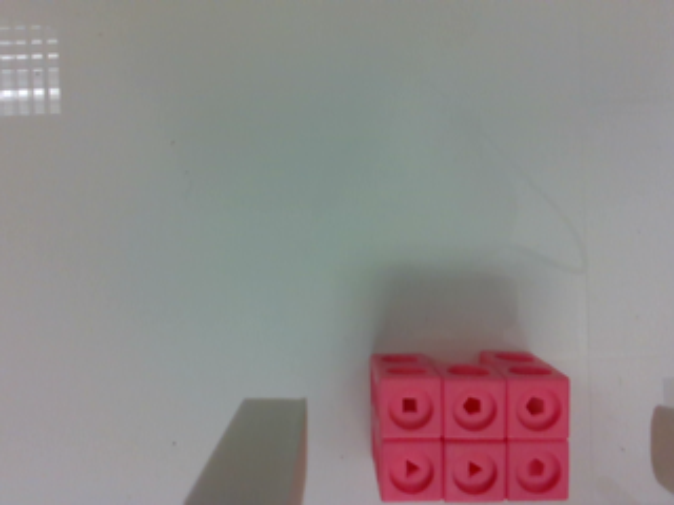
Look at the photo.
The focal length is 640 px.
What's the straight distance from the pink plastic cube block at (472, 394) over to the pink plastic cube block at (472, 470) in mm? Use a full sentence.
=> The distance from the pink plastic cube block at (472, 394) to the pink plastic cube block at (472, 470) is 24 millimetres.
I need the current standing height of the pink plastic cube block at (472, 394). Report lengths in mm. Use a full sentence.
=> The pink plastic cube block at (472, 394) rises 36 millimetres from the table.
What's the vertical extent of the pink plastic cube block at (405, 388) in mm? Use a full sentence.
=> In this pose, the height of the pink plastic cube block at (405, 388) is 35 millimetres.
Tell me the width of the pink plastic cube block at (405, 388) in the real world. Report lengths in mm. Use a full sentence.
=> In reality, the pink plastic cube block at (405, 388) is 21 millimetres wide.
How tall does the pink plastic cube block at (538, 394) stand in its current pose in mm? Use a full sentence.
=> In this pose, the height of the pink plastic cube block at (538, 394) is 37 millimetres.
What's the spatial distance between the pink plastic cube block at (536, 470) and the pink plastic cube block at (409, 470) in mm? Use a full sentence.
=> distance from the pink plastic cube block at (536, 470) to the pink plastic cube block at (409, 470) is roughly 40 millimetres
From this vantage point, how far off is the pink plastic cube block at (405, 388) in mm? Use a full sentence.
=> The estimated depth of the pink plastic cube block at (405, 388) from the camera is 204 millimetres.
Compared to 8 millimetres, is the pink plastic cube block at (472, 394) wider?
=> Yes
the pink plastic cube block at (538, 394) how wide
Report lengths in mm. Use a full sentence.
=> Width-wise, the pink plastic cube block at (538, 394) comes in at 18 millimetres.
